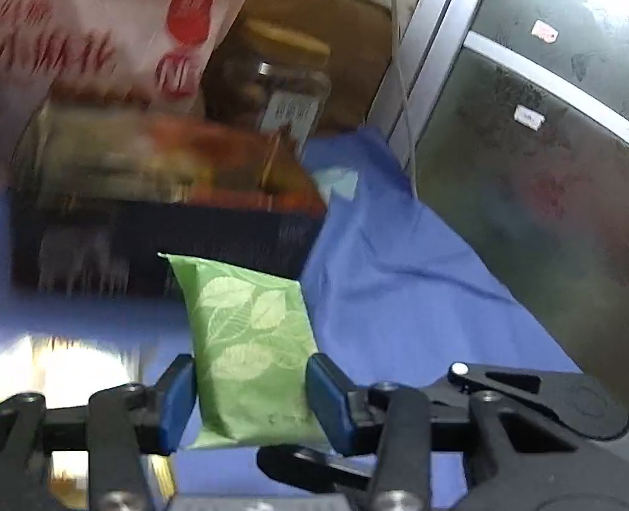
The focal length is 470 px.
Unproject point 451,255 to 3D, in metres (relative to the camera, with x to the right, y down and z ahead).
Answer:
(0.157, 0.000, 0.520)

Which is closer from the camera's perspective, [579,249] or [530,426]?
[530,426]

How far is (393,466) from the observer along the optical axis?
0.070m

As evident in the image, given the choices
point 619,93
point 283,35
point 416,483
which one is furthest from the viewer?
point 619,93

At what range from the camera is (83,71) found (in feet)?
1.015

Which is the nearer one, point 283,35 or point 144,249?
point 144,249

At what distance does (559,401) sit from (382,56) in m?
0.564

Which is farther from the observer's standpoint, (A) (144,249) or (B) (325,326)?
(B) (325,326)

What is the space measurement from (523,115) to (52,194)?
555 mm

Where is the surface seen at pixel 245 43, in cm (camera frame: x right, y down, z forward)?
(-6.1, -20.0, 40.7)

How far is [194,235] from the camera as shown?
0.926 feet

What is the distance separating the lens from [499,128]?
0.583 m

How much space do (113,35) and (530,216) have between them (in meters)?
0.524

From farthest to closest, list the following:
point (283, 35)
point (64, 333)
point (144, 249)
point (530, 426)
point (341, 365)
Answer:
point (283, 35)
point (341, 365)
point (144, 249)
point (64, 333)
point (530, 426)

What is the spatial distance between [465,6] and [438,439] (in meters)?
0.642

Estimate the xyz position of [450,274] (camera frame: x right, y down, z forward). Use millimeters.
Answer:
(144, 20, 481)

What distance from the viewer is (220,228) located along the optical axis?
286mm

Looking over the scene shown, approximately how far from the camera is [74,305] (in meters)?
0.270

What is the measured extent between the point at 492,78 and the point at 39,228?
572 mm

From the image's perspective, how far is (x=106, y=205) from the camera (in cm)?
24.7

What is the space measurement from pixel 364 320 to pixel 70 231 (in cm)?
22.2

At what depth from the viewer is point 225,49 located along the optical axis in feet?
1.367

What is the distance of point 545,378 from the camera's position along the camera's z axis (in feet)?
0.610
